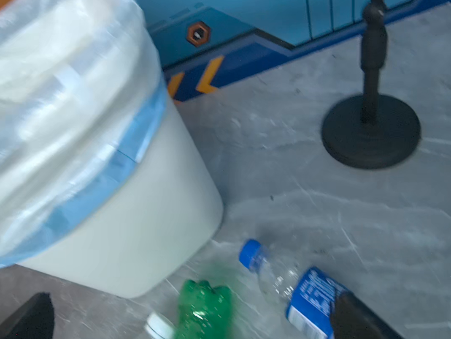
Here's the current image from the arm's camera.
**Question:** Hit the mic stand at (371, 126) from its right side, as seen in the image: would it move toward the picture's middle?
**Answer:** yes

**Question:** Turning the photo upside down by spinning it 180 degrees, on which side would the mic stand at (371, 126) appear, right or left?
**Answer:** left

